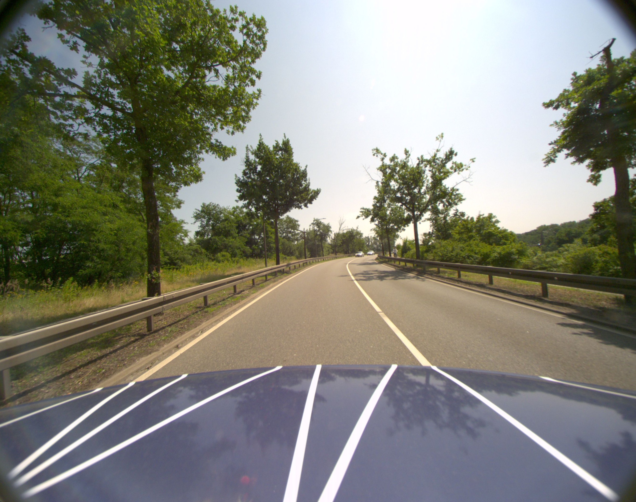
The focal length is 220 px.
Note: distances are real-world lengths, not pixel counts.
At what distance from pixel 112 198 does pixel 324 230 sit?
29.6 m

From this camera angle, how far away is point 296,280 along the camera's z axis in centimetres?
1324

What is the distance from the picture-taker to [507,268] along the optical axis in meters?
12.0

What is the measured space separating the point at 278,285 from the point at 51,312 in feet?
25.1

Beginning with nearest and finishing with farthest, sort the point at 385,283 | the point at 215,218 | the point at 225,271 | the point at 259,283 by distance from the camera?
1. the point at 385,283
2. the point at 259,283
3. the point at 225,271
4. the point at 215,218

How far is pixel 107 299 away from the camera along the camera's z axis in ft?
28.2

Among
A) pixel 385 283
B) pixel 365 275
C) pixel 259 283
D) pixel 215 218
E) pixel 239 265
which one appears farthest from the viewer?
pixel 215 218

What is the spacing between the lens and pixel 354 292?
353 inches

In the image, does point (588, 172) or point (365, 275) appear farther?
point (365, 275)

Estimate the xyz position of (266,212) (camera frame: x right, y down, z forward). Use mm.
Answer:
(-4227, -3268, 17904)

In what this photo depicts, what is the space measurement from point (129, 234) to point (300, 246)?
3865 cm

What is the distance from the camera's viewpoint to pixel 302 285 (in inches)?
433

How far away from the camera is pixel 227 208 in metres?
35.6

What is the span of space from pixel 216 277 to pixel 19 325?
9.96 m

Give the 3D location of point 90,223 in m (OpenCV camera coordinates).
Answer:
(-12.81, -1.70, 12.49)

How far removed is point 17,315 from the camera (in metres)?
6.83

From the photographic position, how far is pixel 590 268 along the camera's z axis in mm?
8331

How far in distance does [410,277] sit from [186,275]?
15522mm

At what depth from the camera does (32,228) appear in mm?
11832

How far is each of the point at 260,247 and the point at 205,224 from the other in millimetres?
10478

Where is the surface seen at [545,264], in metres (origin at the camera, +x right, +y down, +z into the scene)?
(10.29, 0.50, 10.16)

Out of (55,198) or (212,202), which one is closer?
(55,198)

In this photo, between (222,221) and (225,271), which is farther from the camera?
(222,221)
